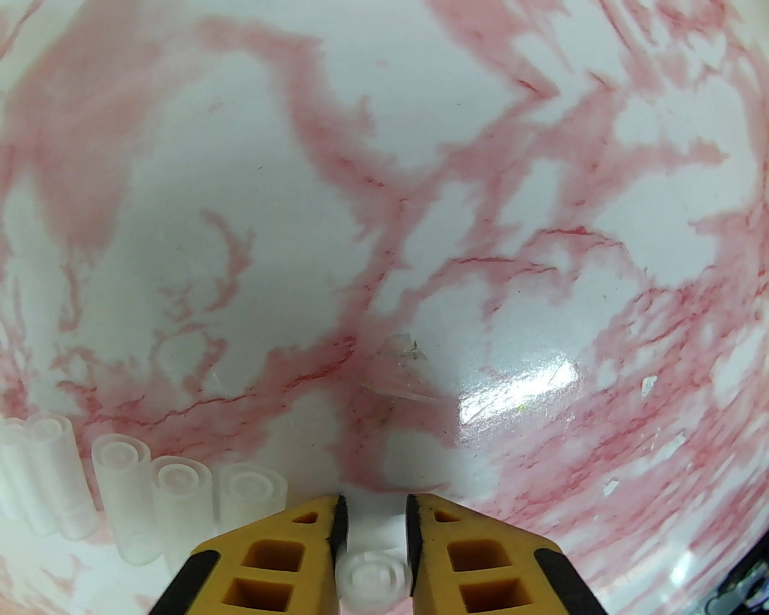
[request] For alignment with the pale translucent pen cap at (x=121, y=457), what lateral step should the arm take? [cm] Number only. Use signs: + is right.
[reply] -5.9
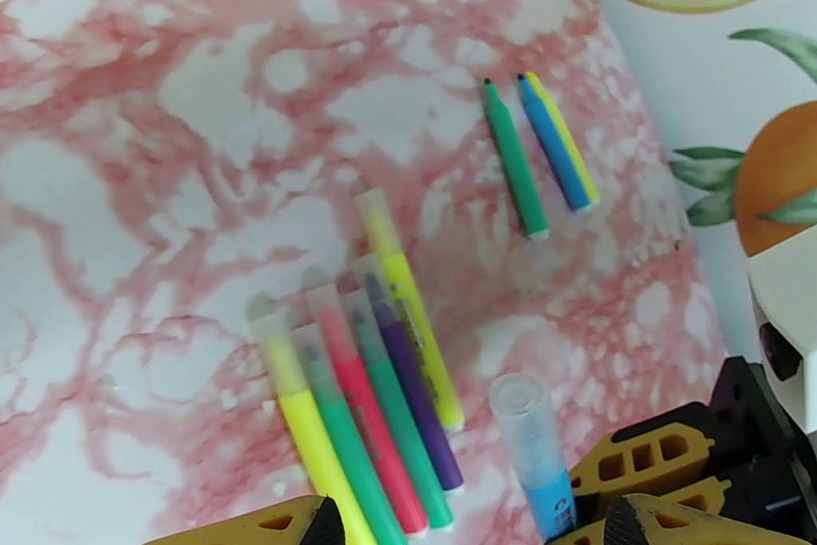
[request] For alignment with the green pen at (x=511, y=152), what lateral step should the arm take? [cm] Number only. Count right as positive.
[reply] 4.6
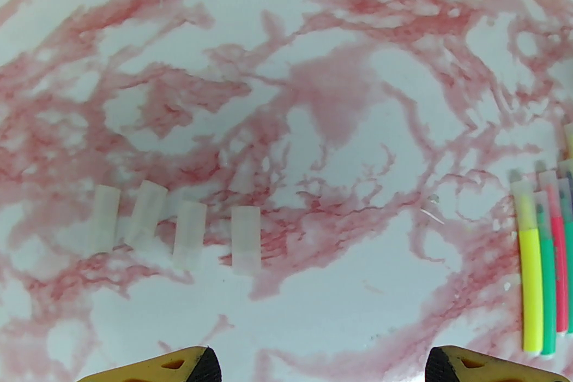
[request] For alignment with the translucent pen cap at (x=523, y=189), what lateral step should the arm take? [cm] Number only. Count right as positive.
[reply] 15.7
